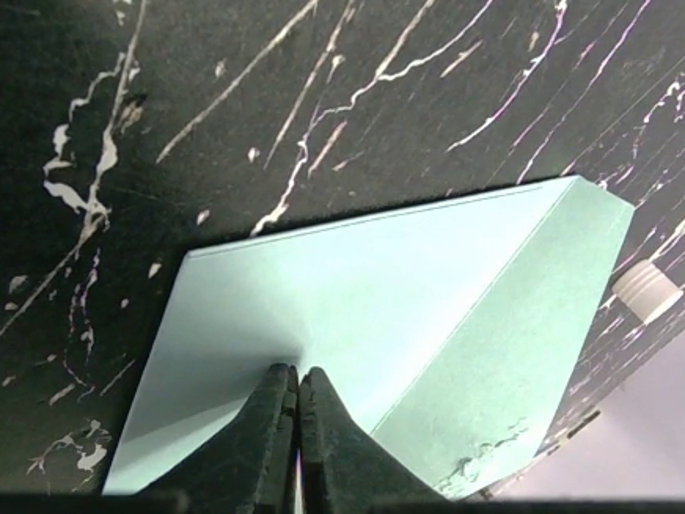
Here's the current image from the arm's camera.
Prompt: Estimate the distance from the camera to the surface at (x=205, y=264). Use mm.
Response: About 100 mm.

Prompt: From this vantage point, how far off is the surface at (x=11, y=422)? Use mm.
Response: Estimated at 100 mm.

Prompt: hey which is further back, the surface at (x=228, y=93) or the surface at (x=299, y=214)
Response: Looks like the surface at (x=299, y=214).

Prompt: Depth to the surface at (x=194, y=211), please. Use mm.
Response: About 91 mm.

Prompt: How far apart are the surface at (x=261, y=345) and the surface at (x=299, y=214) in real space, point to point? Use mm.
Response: About 34 mm.

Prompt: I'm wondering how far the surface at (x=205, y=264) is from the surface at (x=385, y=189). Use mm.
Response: Roughly 35 mm in a straight line.

